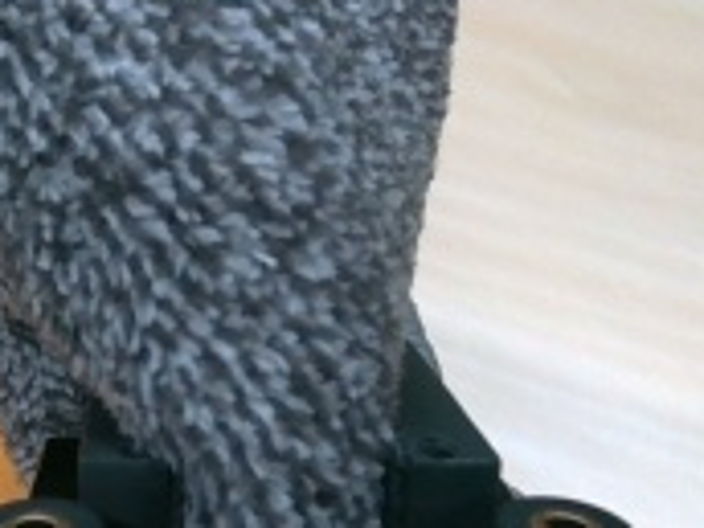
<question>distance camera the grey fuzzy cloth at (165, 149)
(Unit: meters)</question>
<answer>0.071 m</answer>
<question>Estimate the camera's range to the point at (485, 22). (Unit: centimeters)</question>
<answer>34.9 cm</answer>
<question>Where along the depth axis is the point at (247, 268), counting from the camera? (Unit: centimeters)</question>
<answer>7.2 cm</answer>
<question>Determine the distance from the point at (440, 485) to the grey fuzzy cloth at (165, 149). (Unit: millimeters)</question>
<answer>36 mm</answer>
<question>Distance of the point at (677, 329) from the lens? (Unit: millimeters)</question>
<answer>274 mm</answer>
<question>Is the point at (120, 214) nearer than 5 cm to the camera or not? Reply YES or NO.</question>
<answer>NO</answer>
